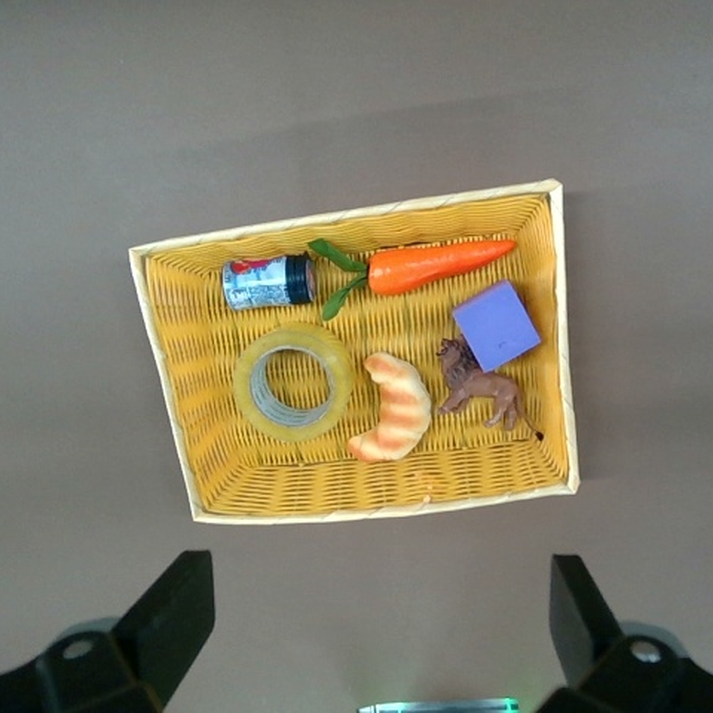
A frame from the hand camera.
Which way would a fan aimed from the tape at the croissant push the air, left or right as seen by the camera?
right

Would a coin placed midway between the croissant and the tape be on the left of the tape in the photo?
no

